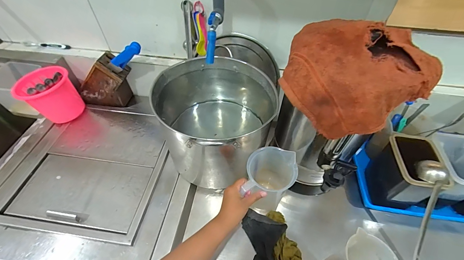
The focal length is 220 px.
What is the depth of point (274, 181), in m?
0.528
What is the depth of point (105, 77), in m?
0.755
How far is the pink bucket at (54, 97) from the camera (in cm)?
76.7
